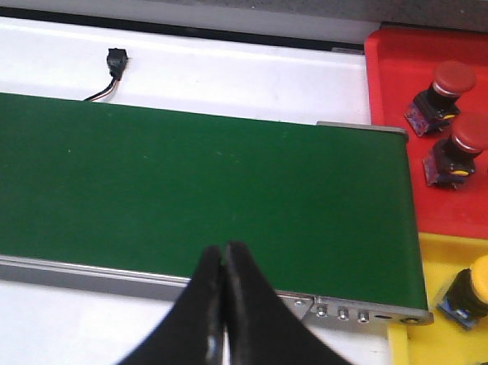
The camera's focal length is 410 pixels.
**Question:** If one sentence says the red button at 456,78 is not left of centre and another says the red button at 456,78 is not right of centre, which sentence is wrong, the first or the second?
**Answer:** the second

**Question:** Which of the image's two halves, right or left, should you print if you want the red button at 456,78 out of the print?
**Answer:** left

